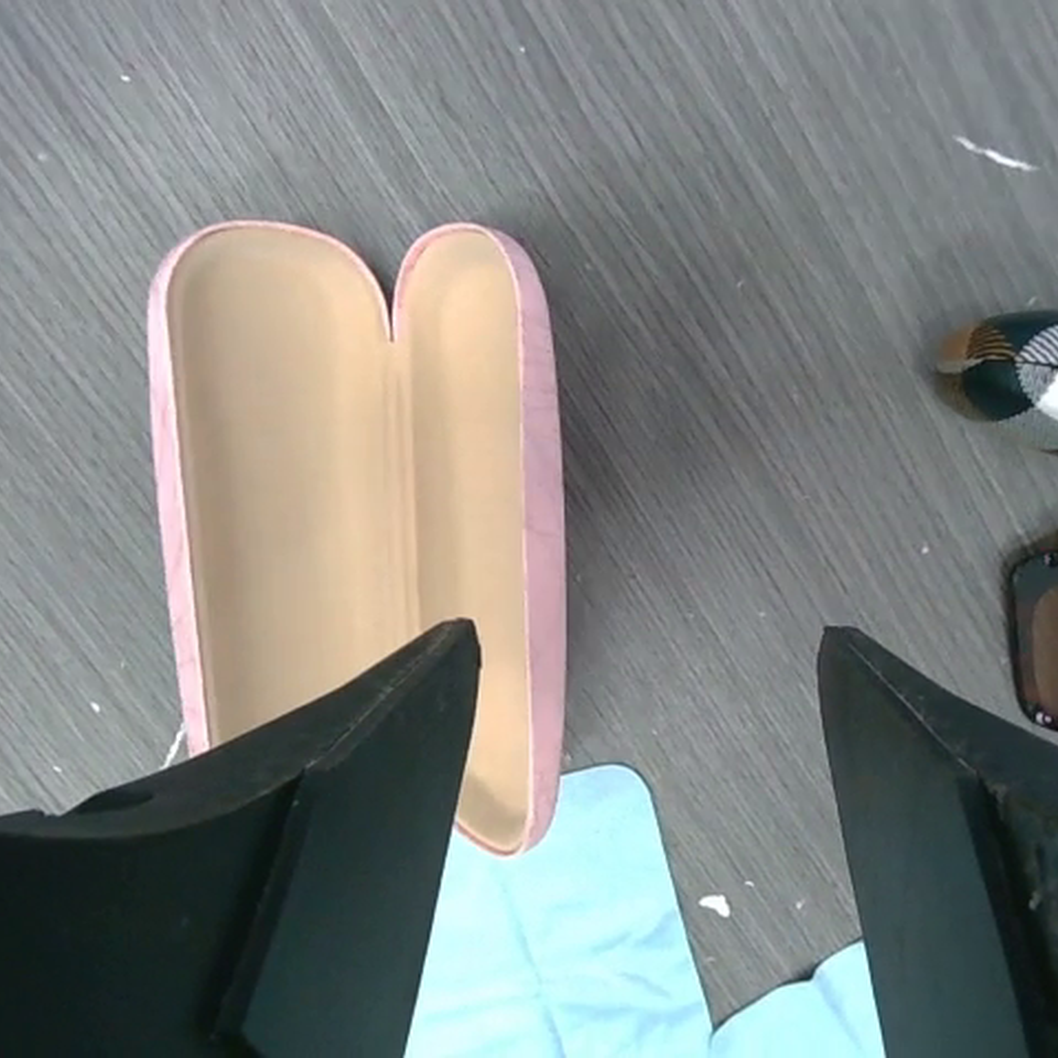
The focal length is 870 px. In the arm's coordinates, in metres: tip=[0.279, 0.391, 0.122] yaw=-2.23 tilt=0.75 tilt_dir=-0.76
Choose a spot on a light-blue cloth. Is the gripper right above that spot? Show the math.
Light-blue cloth: pixel (560, 957)
Going straight down, the gripper lands at: (620, 552)
Offset right in the image ≈ -0.021 m
Offset up in the image ≈ -0.133 m
Image right, in the arm's axes = (cos(yaw), sin(yaw)) = (cos(-2.23), sin(-2.23)) = (-0.612, -0.790)
Image up, in the arm's axes = (-sin(yaw), cos(yaw)) = (0.790, -0.612)
Move = offset right × image right + offset up × image up = -0.021 × (-0.612, -0.790) + (-0.133) × (0.790, -0.612) = (-0.092, 0.098) m
Target = tip + move = (0.279, 0.391) + (-0.092, 0.098) = (0.187, 0.489) m
Length of the move = √((-0.092)² + 0.098²) = 0.134 m
Lined up (within 0.02 m)? 0.134 ≥ 0.02, so no
